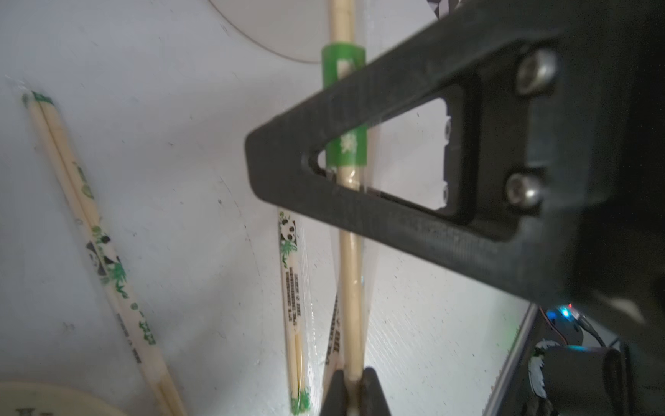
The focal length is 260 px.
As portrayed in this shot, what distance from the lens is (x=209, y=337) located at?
5.87 inches

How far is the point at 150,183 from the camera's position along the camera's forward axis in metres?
0.166

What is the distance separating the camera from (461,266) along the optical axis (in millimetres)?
59

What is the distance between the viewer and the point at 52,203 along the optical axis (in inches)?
5.64

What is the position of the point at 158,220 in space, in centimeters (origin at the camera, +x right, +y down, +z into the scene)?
(-10.6, 0.8, 16.0)

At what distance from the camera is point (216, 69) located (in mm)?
213

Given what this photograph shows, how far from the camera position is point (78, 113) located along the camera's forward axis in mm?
163

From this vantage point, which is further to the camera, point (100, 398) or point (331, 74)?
point (100, 398)

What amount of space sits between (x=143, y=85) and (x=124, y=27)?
4.3 centimetres

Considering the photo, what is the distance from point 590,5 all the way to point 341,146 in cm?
5.1

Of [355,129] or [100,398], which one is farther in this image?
[100,398]

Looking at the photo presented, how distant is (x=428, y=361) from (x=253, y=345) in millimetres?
146

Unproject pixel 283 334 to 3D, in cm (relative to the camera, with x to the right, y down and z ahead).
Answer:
(-3.2, 7.9, 16.6)

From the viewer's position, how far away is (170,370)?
0.444 ft

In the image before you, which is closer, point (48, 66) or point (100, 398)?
point (100, 398)

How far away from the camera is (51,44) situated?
0.561ft

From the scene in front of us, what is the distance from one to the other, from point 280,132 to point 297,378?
0.151 metres

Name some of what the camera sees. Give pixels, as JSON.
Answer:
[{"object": "long clear plastic sleeve", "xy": [343, 63]}]
